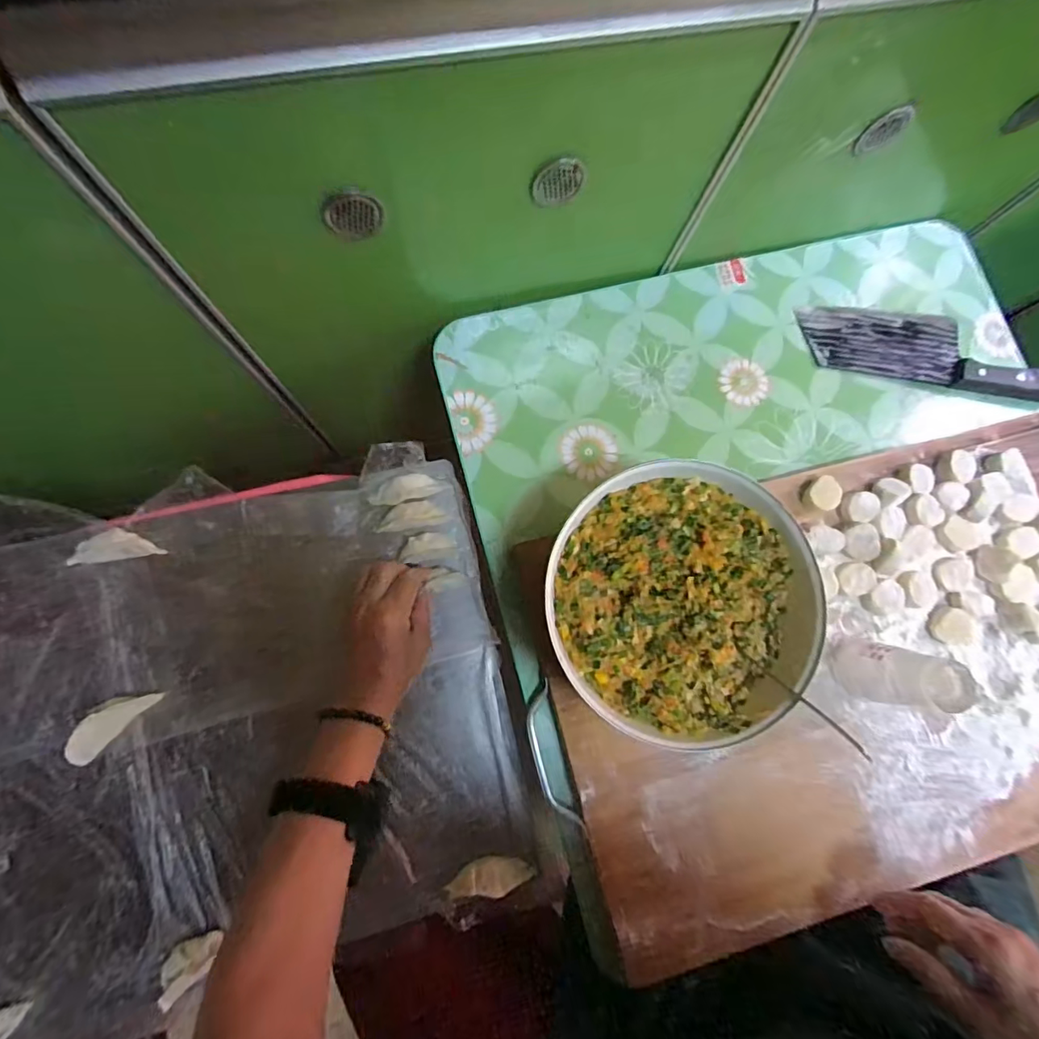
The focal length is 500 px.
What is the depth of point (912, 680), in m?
0.382
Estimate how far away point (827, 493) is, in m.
0.460
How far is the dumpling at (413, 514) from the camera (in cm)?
47.9
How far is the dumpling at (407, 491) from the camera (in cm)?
47.3
